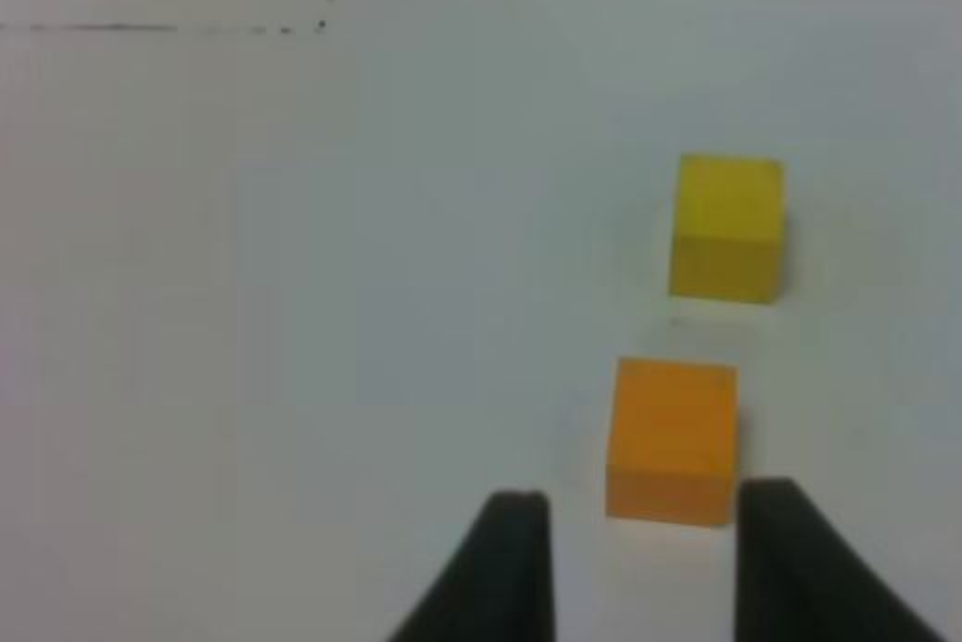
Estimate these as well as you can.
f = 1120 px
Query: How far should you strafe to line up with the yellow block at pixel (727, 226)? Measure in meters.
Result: Something like 0.055 m right.
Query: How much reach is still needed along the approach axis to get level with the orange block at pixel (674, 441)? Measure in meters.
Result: 0.212 m ahead.
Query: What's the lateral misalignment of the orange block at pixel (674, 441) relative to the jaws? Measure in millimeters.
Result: I'd say 29 mm right.
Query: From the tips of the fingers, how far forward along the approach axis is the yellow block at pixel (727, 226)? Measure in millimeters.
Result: Estimated 285 mm.
